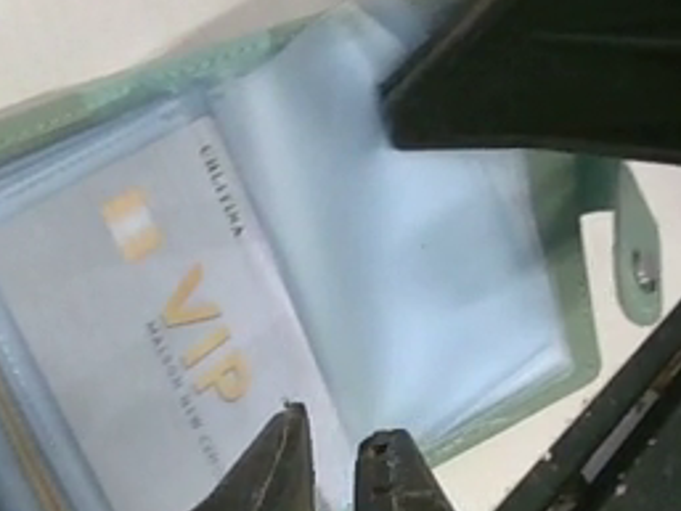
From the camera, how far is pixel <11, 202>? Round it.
approx. 17 cm
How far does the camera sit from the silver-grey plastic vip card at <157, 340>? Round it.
approx. 18 cm
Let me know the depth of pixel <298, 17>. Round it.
approx. 23 cm
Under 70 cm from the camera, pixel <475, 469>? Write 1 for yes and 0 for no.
1
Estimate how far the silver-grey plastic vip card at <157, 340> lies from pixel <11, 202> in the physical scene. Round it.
approx. 4 cm
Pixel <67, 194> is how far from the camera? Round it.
approx. 17 cm
